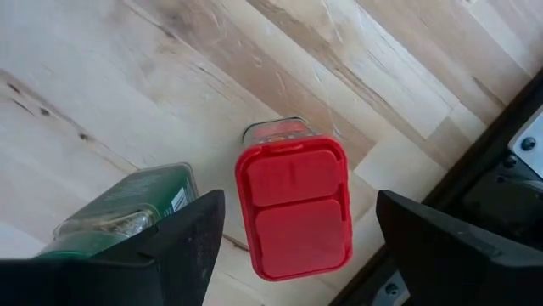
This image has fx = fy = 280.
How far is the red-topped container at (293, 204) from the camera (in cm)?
12.1
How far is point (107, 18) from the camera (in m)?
0.167
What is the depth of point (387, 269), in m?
0.213
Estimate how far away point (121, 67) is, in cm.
17.4
